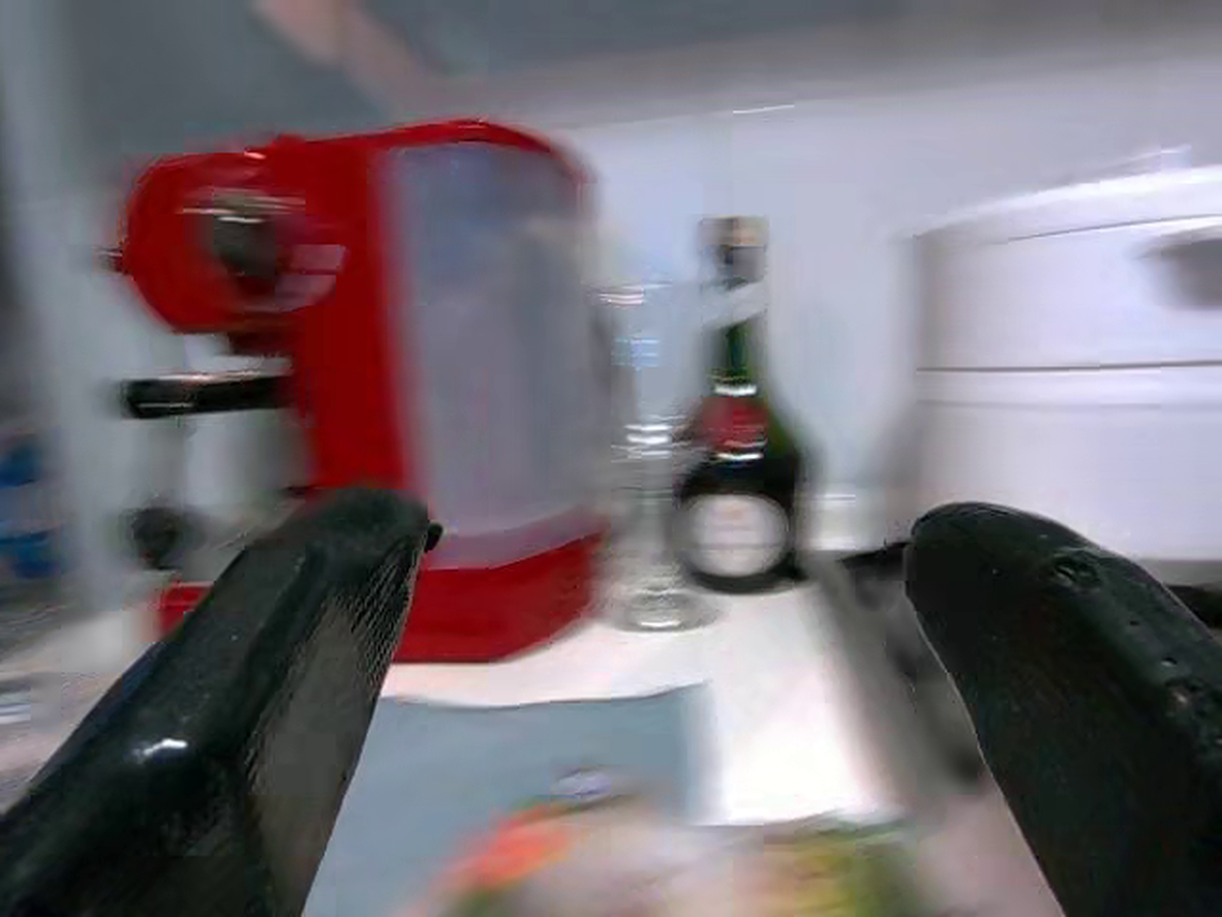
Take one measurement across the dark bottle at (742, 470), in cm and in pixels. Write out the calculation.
Physical span ~ 20.8 cm
Edge pixels: (732, 590), (761, 269)
Apparent span = sqrt((761 - 732)**2 + (590 - 269)**2) = 322 px
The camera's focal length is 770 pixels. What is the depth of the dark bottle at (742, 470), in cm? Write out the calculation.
Depth = focal length * physical span / apparent span = 770 * 20.8 / 322 = 49.7 cm
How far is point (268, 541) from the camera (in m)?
0.073
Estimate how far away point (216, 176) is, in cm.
39.3
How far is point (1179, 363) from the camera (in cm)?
29.8
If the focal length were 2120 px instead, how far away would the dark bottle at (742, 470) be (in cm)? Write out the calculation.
Depth = focal length * physical span / apparent span = 2120 * 20.8 / 322 = 136.9 cm
